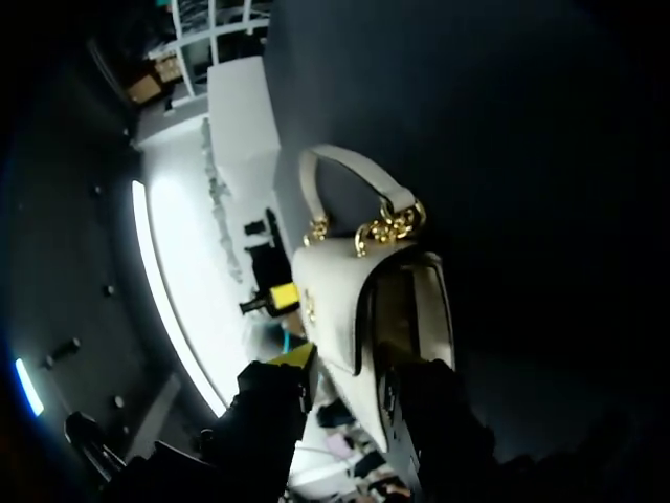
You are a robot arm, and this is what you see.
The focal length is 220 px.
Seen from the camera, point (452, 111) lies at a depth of 7 centimeters.
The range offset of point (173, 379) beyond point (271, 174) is 149 centimeters.
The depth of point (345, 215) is 21 centimeters.
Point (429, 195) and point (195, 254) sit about 251 centimeters from each other.
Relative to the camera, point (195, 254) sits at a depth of 199 centimeters.
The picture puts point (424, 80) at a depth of 7 centimeters.
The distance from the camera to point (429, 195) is 10 centimeters.
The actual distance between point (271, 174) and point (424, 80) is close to 56 centimeters.
